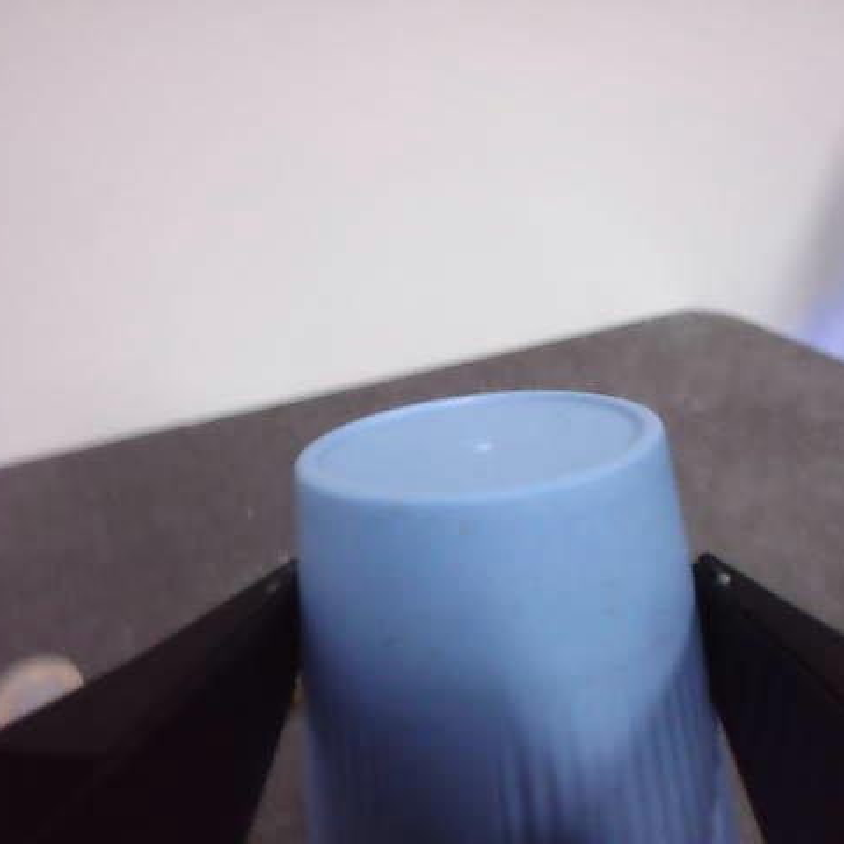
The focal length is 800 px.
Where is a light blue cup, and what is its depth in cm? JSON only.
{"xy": [505, 676], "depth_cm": 9.7}
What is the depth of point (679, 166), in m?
0.782
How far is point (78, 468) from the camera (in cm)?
55.2
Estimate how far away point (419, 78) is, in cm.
59.5
